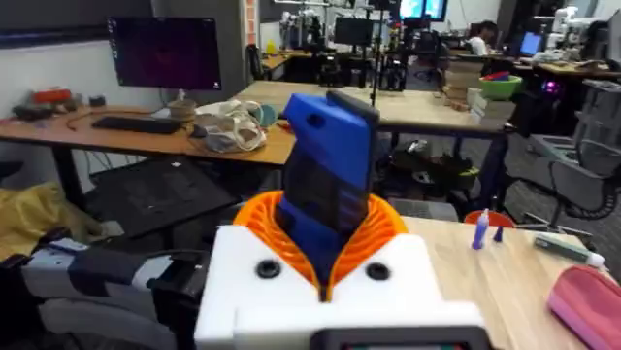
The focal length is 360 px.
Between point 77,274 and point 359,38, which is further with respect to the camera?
point 359,38

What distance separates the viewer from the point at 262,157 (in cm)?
144.0

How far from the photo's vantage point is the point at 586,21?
371.6cm

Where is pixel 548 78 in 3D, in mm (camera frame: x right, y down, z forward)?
(2346, -914, 3554)

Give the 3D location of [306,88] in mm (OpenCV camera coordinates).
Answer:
(-63, -592, 2615)

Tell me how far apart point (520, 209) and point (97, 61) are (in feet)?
9.518

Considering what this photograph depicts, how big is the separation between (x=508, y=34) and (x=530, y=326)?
5.841 metres

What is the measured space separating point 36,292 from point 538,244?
95.1 centimetres

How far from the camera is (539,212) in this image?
7.769ft

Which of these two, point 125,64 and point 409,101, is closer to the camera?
point 125,64

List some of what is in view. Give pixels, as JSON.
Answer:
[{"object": "blue screwdriver", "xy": [329, 180]}]

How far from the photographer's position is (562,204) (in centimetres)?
172.5

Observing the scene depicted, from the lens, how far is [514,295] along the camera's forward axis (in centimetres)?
68.9

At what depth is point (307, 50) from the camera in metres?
3.329

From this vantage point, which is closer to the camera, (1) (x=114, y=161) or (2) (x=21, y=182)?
(2) (x=21, y=182)

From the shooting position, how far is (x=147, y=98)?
267.3cm

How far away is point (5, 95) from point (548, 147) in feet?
11.983

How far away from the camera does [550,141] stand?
312.9cm
